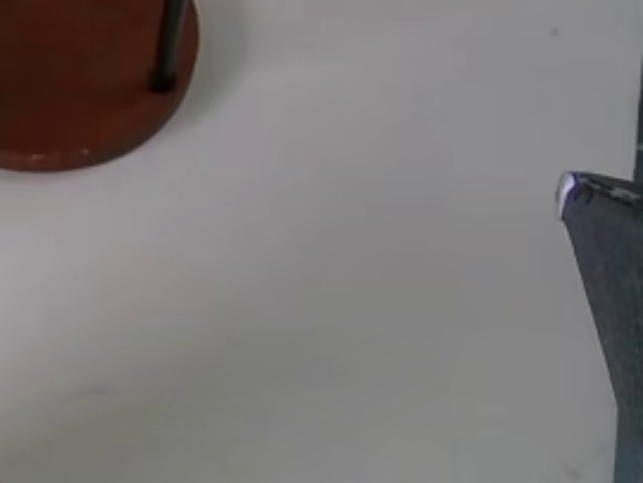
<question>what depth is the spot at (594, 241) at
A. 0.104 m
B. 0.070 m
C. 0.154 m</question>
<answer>A</answer>
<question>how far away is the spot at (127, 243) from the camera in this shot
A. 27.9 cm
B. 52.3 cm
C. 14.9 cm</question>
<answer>A</answer>
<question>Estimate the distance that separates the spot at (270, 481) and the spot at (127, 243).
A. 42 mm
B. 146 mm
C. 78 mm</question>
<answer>C</answer>
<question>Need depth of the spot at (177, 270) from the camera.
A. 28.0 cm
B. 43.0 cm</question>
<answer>A</answer>
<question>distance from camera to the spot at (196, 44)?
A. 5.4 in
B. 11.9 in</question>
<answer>B</answer>
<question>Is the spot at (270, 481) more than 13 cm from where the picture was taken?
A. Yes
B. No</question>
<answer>A</answer>
